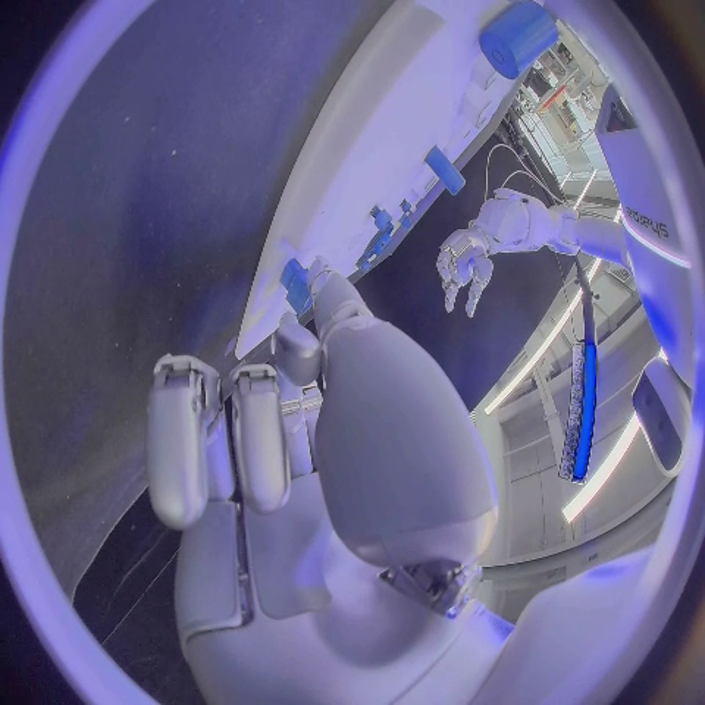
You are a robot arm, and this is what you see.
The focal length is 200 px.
Guess how far the surface at 476,347 is from the lens. (Unit: m) -> It's 1.188m away.
Depth to the surface at 463,268, please. (Unit: m) -> About 0.350m.
Tell me whether the surface at 266,262 is closer to the camera than the surface at 403,282. -> yes
Is distance camera to the surface at 497,238 smaller than 0.6m? -> yes
How far is it from the surface at 229,221 over to the surface at 463,268? (Unit: m) -> I'd say 0.414m.
